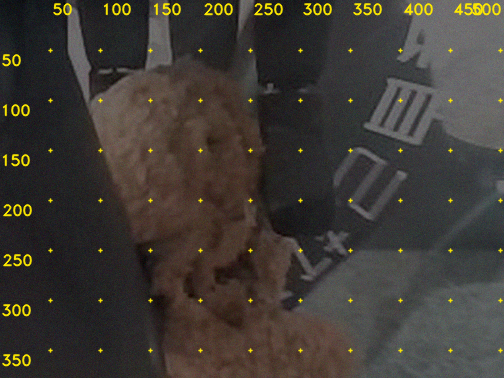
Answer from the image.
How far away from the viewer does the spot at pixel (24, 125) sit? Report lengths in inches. 2.2 inches
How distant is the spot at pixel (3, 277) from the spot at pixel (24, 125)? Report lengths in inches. 0.7 inches
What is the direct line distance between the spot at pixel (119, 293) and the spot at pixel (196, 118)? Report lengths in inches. 1.3 inches
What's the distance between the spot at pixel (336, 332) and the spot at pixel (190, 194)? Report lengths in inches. 1.7 inches
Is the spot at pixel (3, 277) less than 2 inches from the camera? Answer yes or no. no
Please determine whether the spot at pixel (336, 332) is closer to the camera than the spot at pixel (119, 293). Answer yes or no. no
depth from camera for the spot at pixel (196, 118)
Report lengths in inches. 3.8 inches
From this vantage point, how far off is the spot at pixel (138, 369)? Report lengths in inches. 3.3 inches
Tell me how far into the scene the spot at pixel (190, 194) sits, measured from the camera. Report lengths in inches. 3.7 inches
